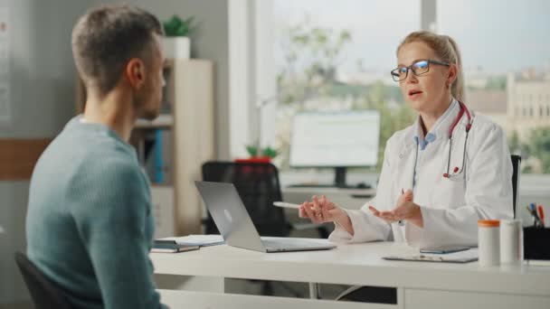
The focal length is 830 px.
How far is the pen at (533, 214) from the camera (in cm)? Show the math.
Edges: (530, 203), (539, 226)
Actual size across the line of sight ≈ 9.0 cm
Size in the image = √((539 - 530)² + (226 - 203)²) = 25 px
Distance = focal length × actual size / size in the image = 830 × 9.0 / 25 = 298.8 cm
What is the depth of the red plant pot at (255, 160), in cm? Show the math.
Edges: (234, 159), (271, 159)
Actual size across the line of sight ≈ 20.5 cm
Size in the image = 271 - 234 = 37 px
Distance = focal length × actual size / size in the image = 830 × 20.5 / 37 = 459.9 cm
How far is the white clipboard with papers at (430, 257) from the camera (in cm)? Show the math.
Edges: (383, 259), (478, 250)
Actual size across the line of sight ≈ 24.6 cm
Size in the image = √((478 - 383)² + (259 - 250)²) = 95 px
Distance = focal length × actual size / size in the image = 830 × 24.6 / 95 = 214.9 cm
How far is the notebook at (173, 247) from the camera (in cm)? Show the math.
Edges: (152, 247), (200, 247)
Actual size across the line of sight ≈ 13.9 cm
Size in the image = 200 - 152 = 48 px
Distance = focal length × actual size / size in the image = 830 × 13.9 / 48 = 240.4 cm
